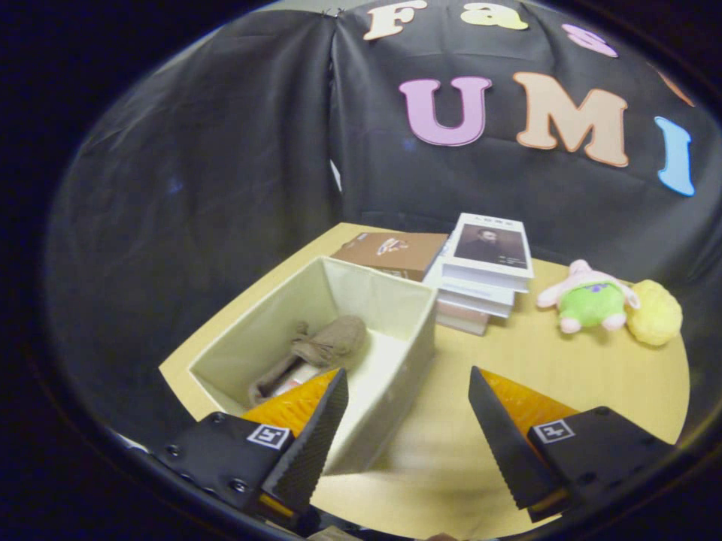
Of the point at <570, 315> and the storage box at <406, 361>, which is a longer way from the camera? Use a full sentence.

Between the point at <570, 315> and the storage box at <406, 361>, the object deeper in the scene is the point at <570, 315>.

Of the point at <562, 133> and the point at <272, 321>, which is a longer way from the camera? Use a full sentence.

Between the point at <562, 133> and the point at <272, 321>, the object deeper in the scene is the point at <562, 133>.

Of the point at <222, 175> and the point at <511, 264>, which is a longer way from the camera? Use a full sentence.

Between the point at <222, 175> and the point at <511, 264>, the object deeper in the scene is the point at <222, 175>.

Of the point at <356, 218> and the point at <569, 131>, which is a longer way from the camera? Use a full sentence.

Between the point at <356, 218> and the point at <569, 131>, the object deeper in the scene is the point at <356, 218>.

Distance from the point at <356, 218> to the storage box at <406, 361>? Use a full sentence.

The distance from the storage box at <406, 361> to the point at <356, 218> is 37.1in.

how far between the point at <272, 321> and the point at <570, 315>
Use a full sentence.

From the point at <272, 321> to the point at <570, 315> it is 19.8in.

